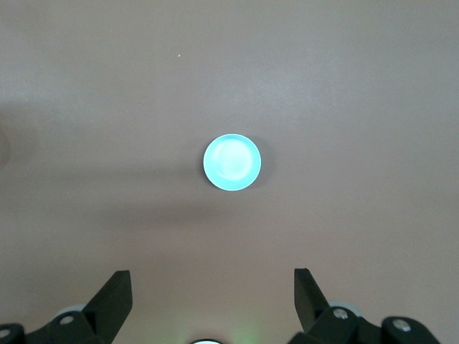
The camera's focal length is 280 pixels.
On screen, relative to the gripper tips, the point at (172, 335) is lower.
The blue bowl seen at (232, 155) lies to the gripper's right.
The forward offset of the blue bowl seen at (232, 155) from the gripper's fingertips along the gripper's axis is 44 cm.
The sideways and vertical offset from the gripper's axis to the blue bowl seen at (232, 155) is 2 cm right and 5 cm up.
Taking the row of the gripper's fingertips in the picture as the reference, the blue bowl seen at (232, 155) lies above it.
